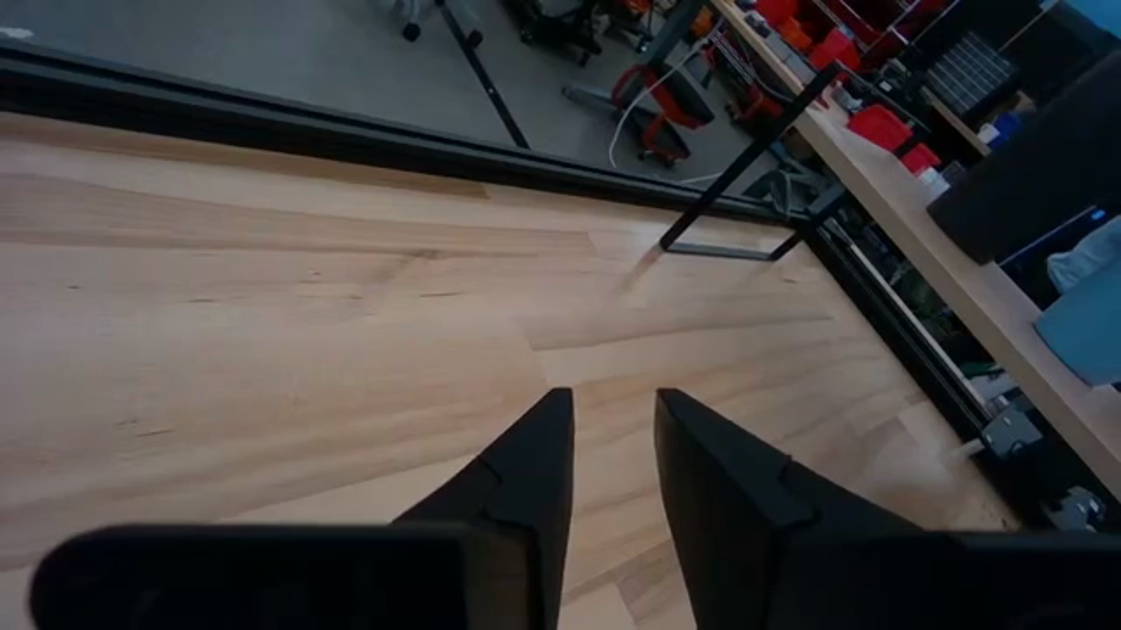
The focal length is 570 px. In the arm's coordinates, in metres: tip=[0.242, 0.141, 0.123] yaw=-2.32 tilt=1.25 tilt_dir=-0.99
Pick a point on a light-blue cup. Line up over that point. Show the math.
Light-blue cup: at (1079, 322)
Where the gripper would land: (357, 629)
Error right in the image ≈ 0.343 m
Error up in the image ≈ 0.191 m
Image right, in the arm's axes = (cos(yaw), sin(yaw)) = (cos(-2.32), sin(-2.32)) = (-0.681, -0.732)
Image up, in the arm's axes = (-sin(yaw), cos(yaw)) = (0.732, -0.681)
Move = error right * image right + error up * image up = 0.343 * (-0.681, -0.732) + 0.191 * (0.732, -0.681) = (-0.094, -0.381) m
Target = tip + move = (0.242, 0.141) + (-0.094, -0.381) = (0.148, -0.240) m
Distance to move = sqrt((-0.094)^2 + (-0.381)^2) = 0.392 m
Already lined up (within 0.02 m)? 0.392 >= 0.02, so no
